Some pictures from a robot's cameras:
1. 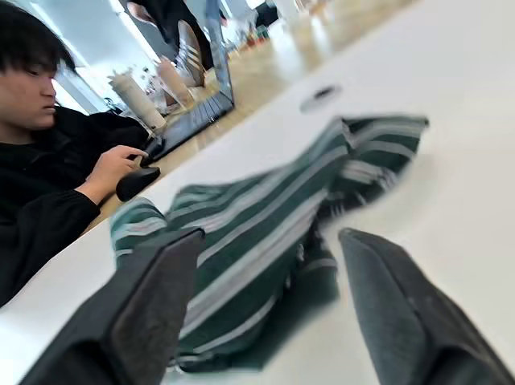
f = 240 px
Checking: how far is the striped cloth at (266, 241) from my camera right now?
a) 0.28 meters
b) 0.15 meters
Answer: b) 0.15 meters
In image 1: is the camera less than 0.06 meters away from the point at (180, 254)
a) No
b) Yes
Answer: a) No
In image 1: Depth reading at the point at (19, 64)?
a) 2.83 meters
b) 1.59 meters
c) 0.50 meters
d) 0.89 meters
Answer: c) 0.50 meters
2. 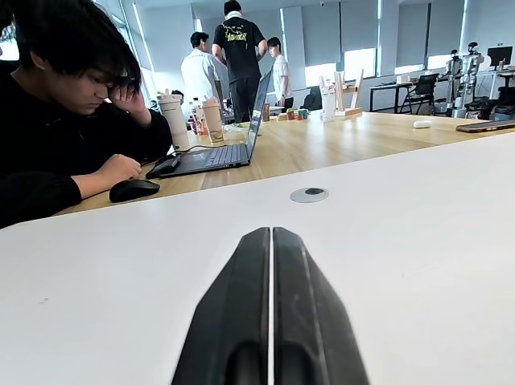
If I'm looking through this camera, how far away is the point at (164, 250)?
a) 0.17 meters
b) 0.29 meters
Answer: b) 0.29 meters
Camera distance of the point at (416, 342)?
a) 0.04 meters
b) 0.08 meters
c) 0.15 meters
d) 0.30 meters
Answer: c) 0.15 meters
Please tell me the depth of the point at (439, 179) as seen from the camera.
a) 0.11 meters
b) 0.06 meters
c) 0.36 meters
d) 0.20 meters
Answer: c) 0.36 meters
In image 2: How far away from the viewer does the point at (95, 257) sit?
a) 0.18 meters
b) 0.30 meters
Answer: b) 0.30 meters
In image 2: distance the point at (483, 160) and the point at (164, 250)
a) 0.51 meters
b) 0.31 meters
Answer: a) 0.51 meters
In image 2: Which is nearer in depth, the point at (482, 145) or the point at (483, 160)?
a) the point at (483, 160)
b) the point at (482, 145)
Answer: a) the point at (483, 160)
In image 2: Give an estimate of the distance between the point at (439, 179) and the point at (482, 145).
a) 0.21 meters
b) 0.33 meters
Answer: a) 0.21 meters
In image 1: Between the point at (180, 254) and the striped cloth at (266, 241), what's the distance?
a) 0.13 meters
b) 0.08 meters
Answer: b) 0.08 meters
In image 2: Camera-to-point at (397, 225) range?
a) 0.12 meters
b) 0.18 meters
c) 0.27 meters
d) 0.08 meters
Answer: c) 0.27 meters
